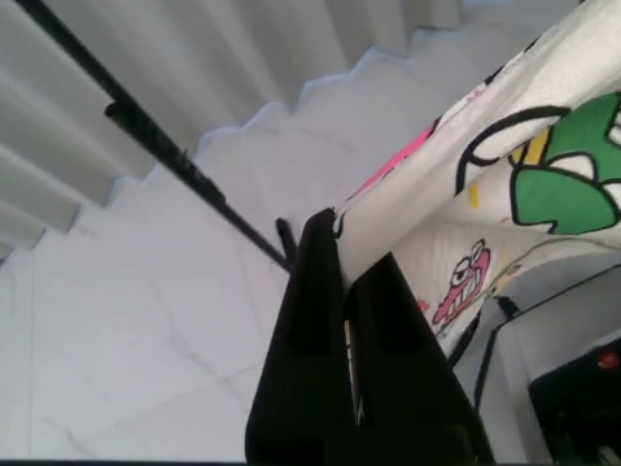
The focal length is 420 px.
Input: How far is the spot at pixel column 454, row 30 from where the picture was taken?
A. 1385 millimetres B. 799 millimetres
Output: A
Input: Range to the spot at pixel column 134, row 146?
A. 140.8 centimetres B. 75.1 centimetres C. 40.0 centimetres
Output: A
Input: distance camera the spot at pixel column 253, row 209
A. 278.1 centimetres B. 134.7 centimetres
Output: B
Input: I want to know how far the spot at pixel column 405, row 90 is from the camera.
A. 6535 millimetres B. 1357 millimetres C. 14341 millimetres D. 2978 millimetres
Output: B
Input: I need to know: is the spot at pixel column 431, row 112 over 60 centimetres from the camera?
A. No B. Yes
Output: B
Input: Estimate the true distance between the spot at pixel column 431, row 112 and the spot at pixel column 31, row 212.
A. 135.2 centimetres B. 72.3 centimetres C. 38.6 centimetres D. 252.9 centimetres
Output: A
